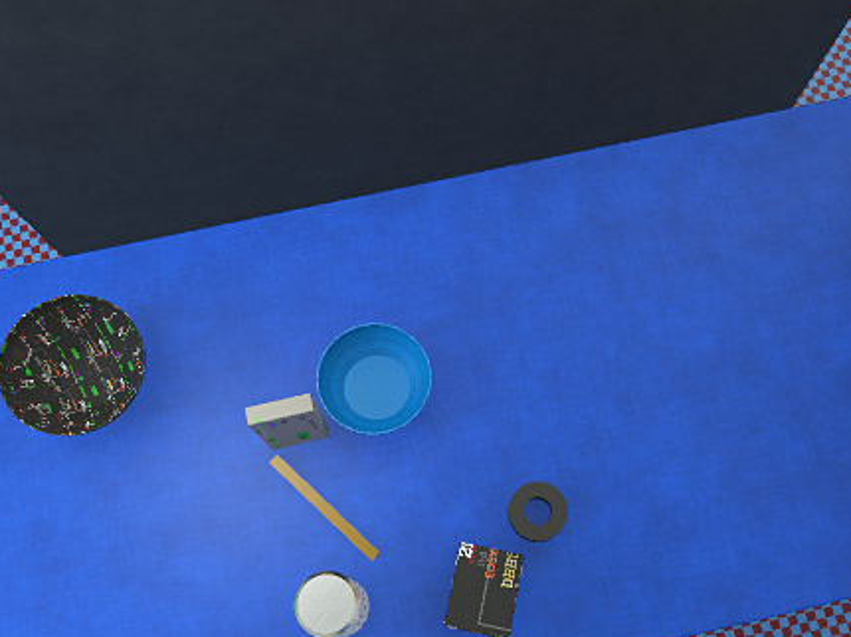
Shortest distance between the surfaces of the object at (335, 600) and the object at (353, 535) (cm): 2.8
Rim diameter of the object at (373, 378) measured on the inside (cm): 12.8
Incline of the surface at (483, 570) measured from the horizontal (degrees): 0
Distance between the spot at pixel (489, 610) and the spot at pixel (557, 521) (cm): 13.8
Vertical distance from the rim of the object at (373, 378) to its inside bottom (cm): 4.3
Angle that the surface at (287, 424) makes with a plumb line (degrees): 1
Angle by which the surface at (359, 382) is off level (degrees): 0
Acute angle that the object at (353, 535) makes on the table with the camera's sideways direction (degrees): 43
